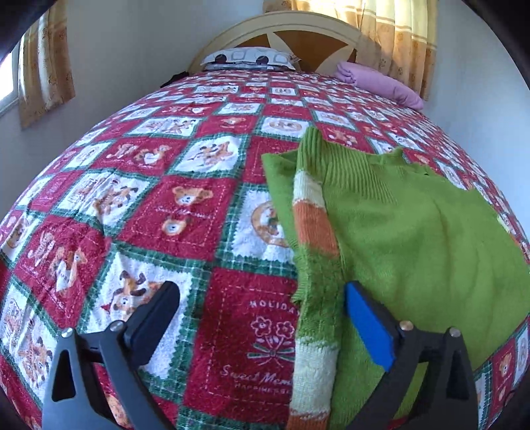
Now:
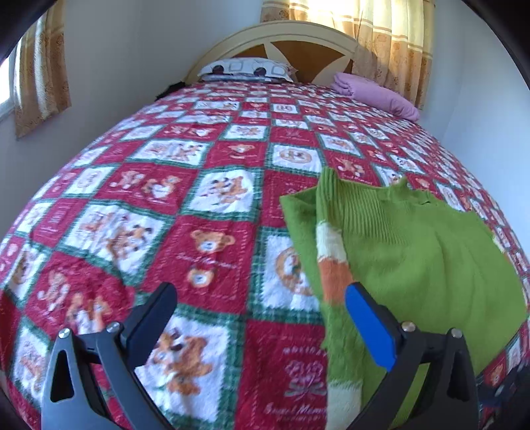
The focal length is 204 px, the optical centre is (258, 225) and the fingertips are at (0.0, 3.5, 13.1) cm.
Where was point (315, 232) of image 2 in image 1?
[293, 183]
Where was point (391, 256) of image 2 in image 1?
[378, 211]
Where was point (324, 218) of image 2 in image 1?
[303, 168]
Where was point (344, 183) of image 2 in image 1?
[329, 144]
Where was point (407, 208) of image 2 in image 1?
[401, 174]
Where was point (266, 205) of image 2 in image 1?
[249, 165]
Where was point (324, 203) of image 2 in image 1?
[305, 156]
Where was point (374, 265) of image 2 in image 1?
[357, 216]
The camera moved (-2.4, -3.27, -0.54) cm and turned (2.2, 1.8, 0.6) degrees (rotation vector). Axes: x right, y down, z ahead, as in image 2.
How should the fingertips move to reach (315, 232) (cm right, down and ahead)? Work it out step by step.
Match in image 1: (293, 183)
Lens distortion: small
Without the rotation = (293, 183) rotated by (-2.2, -1.8, -0.6) degrees = (286, 191)
Parallax in y = 191 - 232 = -41 px
Pixels from centre = 191 - 225 = -34 px
Depth = (focal length × move down - pixels from centre × move ahead) / parallax = (204 × (-3.27) - (-34) × (-0.54)) / (-41) = (-667.08 - 18.36) / (-41) = -685.44 / (-41) = 16.7 cm
Right of the camera = (x - centre x) × depth / focal length = (315 - 258) × 16.7 / 204 = 4.7 cm
Down from the camera = (y - centre y) × depth / focal length = (232 - 225) × 16.7 / 204 = 0.6 cm
From the fingertips = (right, down, depth) - fingertips = (4.7, 0.6, 16.7) - (0.0, 3.5, 13.1) = (4.7, -2.9, 3.6) cm
Between the fingers? no
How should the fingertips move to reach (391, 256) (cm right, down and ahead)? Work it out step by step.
Match in image 1: (378, 211)
Lens distortion: too large to triangulate
Depth ≈ 14.9 cm
Right of the camera ≈ 11.5 cm
Down from the camera ≈ 2.6 cm
From the fingertips = (right, down, depth) - fingertips = (11.5, 2.6, 14.9) - (0.0, 3.5, 13.1) = (11.5, -0.9, 1.8) cm
Between the fingers? no
